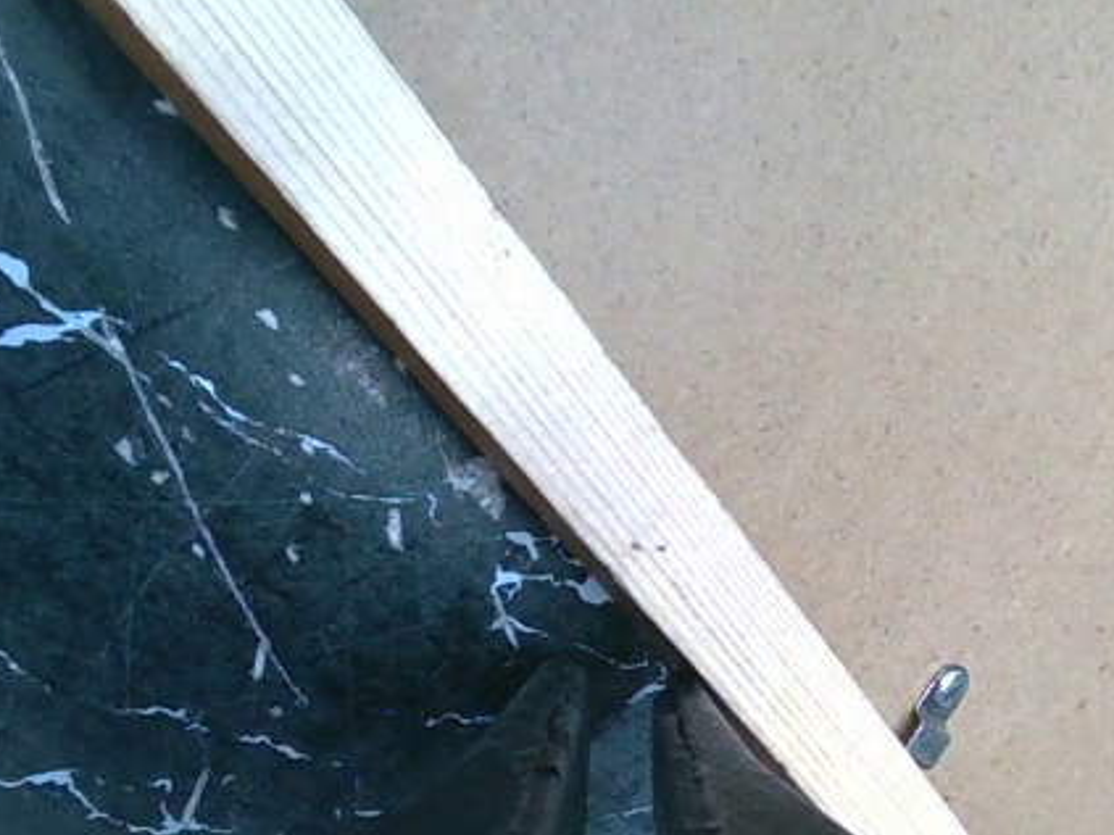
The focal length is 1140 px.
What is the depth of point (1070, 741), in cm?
19.3
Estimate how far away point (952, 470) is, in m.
0.159
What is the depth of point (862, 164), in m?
0.135
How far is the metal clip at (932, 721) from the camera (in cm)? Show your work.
Actual span ≈ 1.6 cm
Opposite edges: (911, 756), (965, 668)
Span in pixels = sqrt((965 - 911)^2 + (756 - 668)^2) = 103 px
Distance from the camera = focal length * actual span / span in pixels = 1140 * 1.6 / 103 = 17.7 cm
